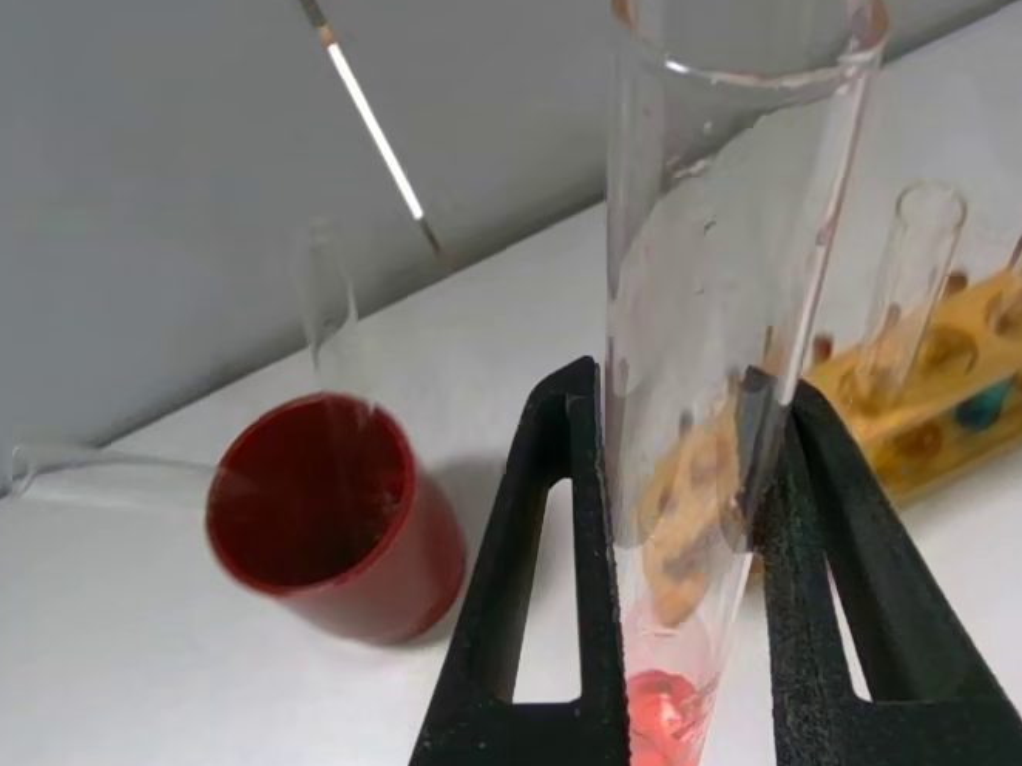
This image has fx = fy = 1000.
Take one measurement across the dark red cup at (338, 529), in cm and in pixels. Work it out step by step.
Actual size ≈ 7.8 cm
Edges: (295, 609), (396, 423)
Size in the image = √((396 − 295)² + (609 − 423)²) = 212 px
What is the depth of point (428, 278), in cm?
52.1
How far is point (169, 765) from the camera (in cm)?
42.6
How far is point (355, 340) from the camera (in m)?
0.511
